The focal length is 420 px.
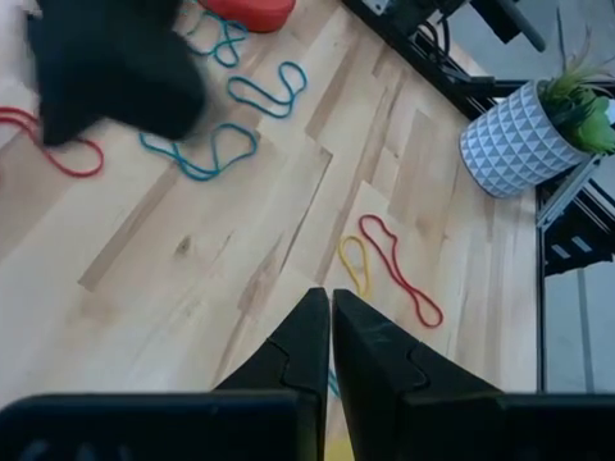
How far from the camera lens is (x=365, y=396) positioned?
0.07 meters

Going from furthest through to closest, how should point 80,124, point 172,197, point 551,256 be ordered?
point 551,256, point 172,197, point 80,124

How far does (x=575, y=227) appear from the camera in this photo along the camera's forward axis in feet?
2.55

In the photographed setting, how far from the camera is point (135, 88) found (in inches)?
5.43

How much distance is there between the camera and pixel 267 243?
1.232 ft

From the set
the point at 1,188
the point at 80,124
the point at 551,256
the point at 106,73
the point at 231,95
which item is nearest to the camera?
the point at 106,73

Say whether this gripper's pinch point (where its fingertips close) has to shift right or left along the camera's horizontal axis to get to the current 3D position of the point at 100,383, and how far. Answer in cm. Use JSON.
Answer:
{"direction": "left", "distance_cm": 14.0}

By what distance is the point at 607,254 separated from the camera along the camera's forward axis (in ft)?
2.64

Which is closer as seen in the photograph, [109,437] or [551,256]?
[109,437]

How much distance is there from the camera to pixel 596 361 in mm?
2167

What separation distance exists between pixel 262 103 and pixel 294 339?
40.5cm

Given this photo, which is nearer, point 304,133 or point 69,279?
point 69,279

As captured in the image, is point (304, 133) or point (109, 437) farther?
point (304, 133)

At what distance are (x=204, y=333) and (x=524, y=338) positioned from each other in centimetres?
42.4

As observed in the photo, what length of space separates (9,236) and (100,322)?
0.08 metres

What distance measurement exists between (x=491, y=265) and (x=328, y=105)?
0.30 metres

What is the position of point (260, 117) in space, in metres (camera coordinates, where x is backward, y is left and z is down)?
(-0.435, 0.049, -0.119)

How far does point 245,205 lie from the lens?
0.38m

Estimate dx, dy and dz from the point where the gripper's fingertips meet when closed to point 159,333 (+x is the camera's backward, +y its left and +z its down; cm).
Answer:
(-18.4, 11.3, 5.4)

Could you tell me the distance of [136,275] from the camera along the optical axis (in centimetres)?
30.1

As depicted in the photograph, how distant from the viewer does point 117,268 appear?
0.968 ft

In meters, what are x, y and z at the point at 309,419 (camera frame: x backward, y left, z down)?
(-0.034, 0.000, 0.016)

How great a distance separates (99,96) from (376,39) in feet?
1.91

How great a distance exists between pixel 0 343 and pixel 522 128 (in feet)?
1.99

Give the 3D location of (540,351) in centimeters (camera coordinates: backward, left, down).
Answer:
(-54.1, -30.0, 15.7)

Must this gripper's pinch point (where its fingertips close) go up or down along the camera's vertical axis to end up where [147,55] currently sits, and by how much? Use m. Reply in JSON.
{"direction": "up", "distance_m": 0.079}

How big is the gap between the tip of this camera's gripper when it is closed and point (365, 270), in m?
0.33
